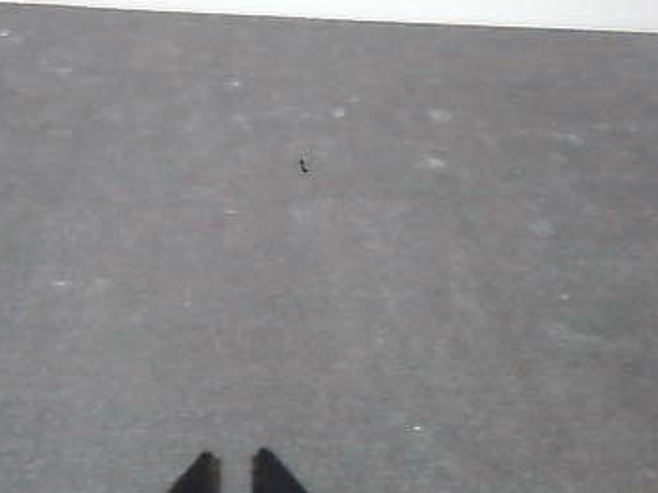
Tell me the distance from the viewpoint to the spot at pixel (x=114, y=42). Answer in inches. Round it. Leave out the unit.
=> 25
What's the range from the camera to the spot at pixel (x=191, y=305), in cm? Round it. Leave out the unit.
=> 36
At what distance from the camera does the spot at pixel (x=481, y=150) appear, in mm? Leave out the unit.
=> 521
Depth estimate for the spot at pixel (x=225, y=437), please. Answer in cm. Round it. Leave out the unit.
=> 29
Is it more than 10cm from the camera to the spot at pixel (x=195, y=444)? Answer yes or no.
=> Yes
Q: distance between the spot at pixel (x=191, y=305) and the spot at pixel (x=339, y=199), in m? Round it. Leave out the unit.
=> 0.12
